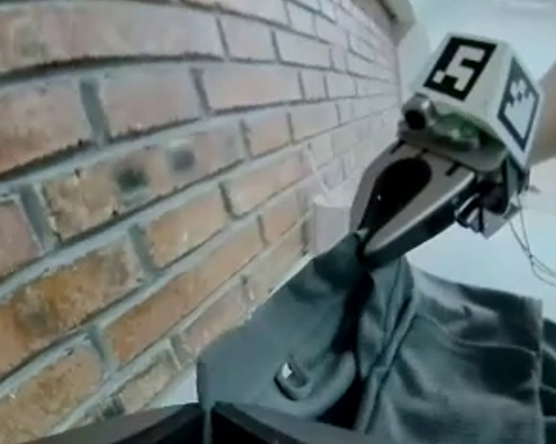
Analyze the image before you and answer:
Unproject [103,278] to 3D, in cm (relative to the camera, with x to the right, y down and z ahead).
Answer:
(-13.0, 4.1, 18.3)

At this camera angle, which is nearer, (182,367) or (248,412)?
(248,412)

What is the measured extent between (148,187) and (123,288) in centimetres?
8.7

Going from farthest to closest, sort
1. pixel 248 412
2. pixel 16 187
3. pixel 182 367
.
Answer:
pixel 182 367 → pixel 16 187 → pixel 248 412

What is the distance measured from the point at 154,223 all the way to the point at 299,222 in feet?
0.952

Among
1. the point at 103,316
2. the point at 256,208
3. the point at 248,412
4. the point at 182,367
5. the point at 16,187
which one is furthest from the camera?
the point at 256,208

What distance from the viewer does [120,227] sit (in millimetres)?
197

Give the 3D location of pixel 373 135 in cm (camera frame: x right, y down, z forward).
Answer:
(31.5, -28.4, 95.2)

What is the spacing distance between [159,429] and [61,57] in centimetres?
22.6

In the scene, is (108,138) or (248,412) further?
(108,138)

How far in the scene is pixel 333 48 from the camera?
613mm

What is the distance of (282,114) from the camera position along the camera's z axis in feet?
1.354

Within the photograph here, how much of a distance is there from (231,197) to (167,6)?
0.667 ft

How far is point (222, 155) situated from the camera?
30.1 cm

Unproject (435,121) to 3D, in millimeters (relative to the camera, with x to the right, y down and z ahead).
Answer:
(129, -82, 228)

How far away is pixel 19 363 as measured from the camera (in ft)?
0.402

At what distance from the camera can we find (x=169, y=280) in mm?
243

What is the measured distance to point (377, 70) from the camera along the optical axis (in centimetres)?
104.2

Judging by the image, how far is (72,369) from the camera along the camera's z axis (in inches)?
6.17

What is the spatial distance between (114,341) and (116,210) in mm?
109

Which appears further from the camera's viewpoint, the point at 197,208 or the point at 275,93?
the point at 275,93

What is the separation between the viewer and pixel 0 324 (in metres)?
0.115

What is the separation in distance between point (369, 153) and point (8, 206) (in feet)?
3.029
